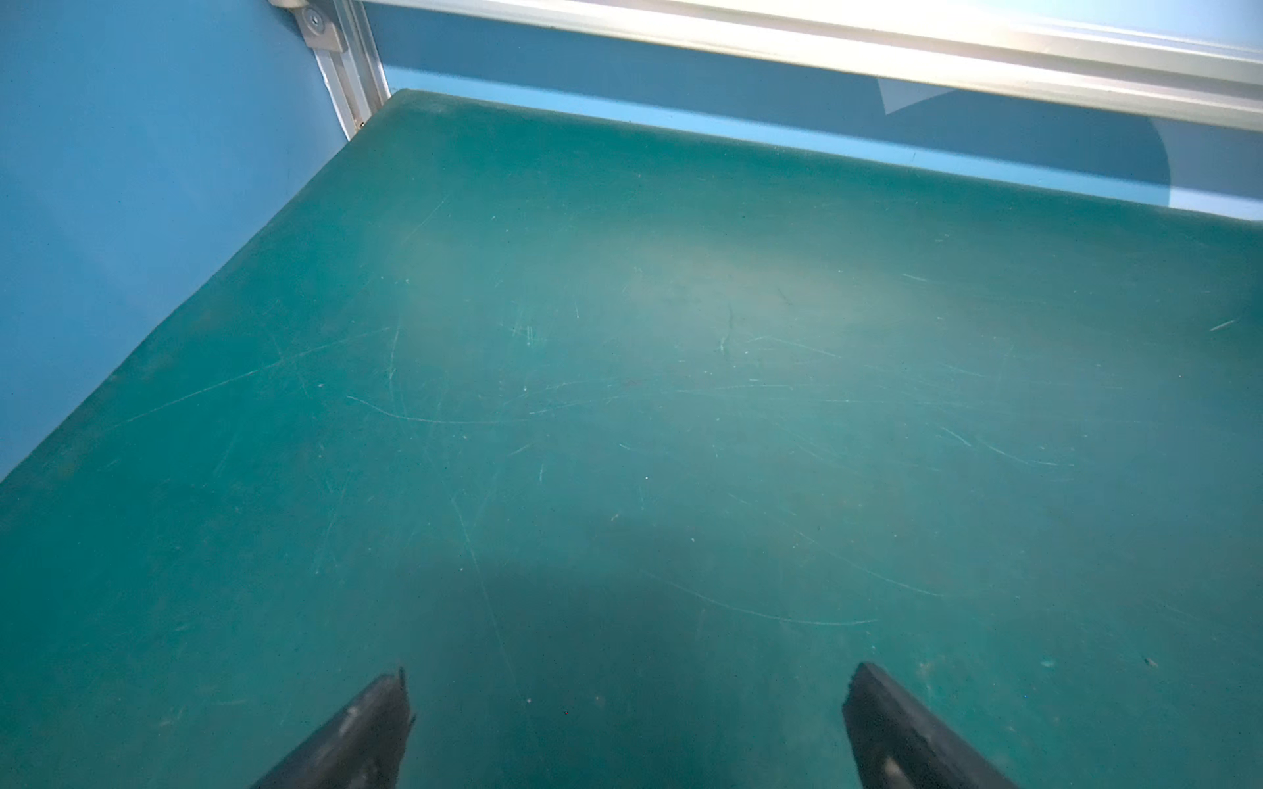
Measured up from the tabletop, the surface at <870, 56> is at 7.6 cm.
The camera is 16.1 cm above the tabletop.
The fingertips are 5.5 cm off the tabletop.
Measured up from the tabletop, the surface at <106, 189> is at 2.9 cm.
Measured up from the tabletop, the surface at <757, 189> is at 0.0 cm.
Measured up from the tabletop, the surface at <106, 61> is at 6.1 cm.
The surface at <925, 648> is 0.0 cm above the tabletop.
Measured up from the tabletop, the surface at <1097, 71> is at 7.7 cm.
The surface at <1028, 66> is 7.7 cm above the tabletop.
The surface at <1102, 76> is 7.6 cm above the tabletop.
